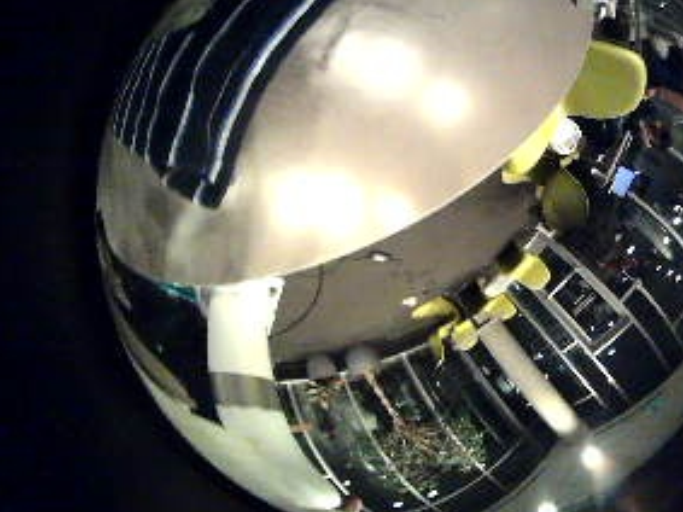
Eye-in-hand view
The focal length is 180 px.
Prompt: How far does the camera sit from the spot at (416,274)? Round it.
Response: Looks like 68 inches.

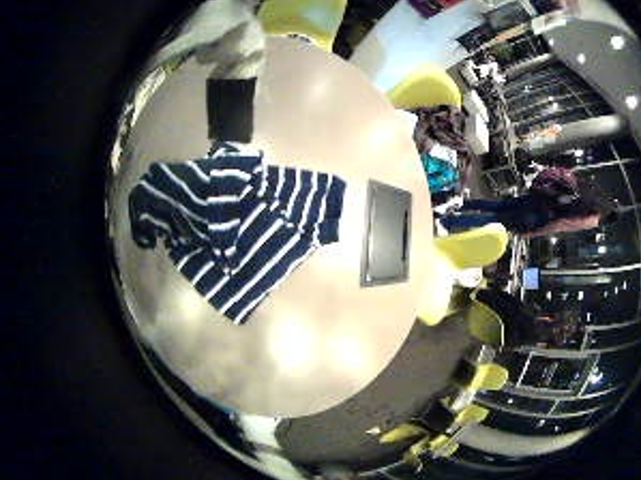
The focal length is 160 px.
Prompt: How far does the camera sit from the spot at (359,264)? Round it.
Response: Looks like 13 inches.

